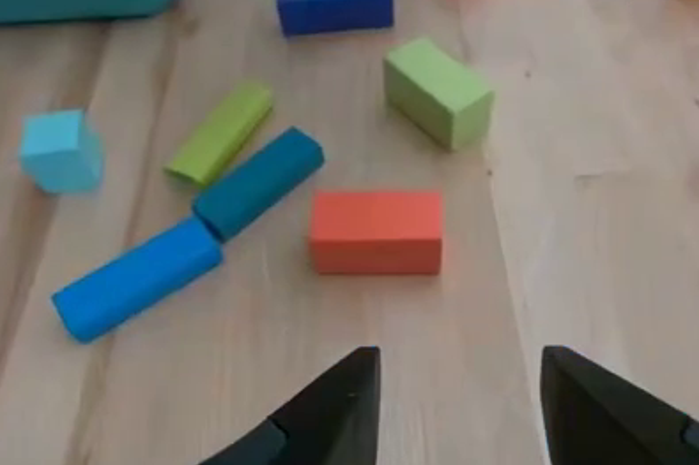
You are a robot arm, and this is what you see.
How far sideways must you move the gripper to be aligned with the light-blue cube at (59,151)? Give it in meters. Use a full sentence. Compared with the fingertips, the light-blue cube at (59,151) sits off to the side by 0.188 meters left.
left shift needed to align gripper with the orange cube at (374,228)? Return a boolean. True
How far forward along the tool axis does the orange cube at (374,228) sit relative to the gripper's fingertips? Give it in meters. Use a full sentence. The orange cube at (374,228) lies ahead of the gripper tips, along the gripper axis, by 0.155 meters.
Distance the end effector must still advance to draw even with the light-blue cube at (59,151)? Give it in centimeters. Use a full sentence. The forward offset of the light-blue cube at (59,151) from the gripper's fingertips along the gripper's pointing direction is 19.7 centimeters.
